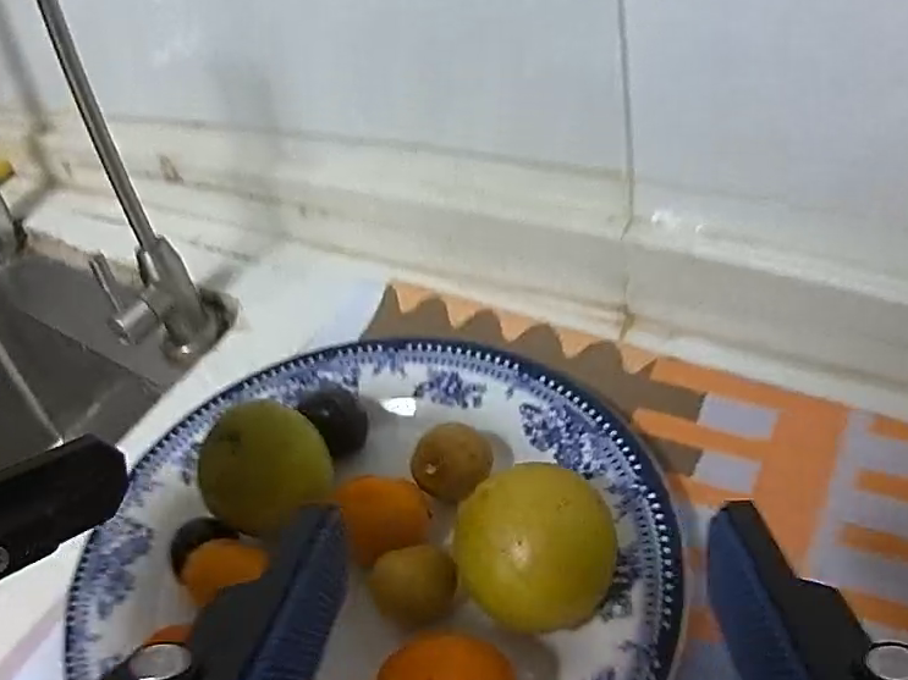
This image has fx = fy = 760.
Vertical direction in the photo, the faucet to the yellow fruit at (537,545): down.
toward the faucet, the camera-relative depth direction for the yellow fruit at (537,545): farther
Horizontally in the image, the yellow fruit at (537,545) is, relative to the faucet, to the right.
